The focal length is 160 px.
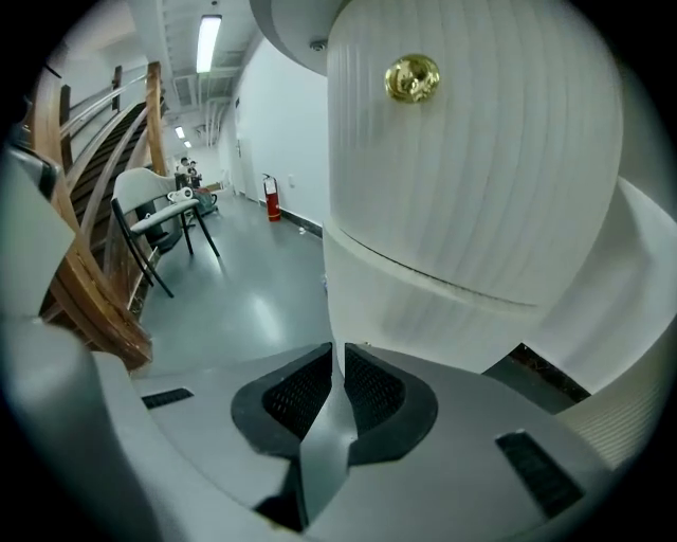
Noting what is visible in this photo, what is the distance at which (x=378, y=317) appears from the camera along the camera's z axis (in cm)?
13.3

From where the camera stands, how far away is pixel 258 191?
6.909 feet

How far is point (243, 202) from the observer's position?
257.7 centimetres

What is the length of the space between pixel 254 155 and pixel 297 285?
6.925ft

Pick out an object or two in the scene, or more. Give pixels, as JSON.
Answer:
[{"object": "small brass knob", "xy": [413, 77]}]

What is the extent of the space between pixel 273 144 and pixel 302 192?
0.706m

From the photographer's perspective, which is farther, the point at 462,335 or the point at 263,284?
the point at 263,284

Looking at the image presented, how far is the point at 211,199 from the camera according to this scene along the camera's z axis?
7.036 feet

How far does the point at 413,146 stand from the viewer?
0.063 meters

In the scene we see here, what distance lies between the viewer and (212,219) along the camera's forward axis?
189.2cm

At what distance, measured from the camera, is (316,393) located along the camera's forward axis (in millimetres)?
85

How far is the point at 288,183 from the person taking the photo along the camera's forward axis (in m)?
1.333

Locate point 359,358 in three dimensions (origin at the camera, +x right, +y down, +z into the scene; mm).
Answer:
(13, 55, 90)

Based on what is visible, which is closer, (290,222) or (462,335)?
(462,335)

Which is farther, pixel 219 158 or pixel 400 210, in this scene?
pixel 219 158

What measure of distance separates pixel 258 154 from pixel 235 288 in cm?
182.1

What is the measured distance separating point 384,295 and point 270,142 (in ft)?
6.286

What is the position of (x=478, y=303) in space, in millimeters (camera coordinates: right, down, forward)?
(84, 21, 76)
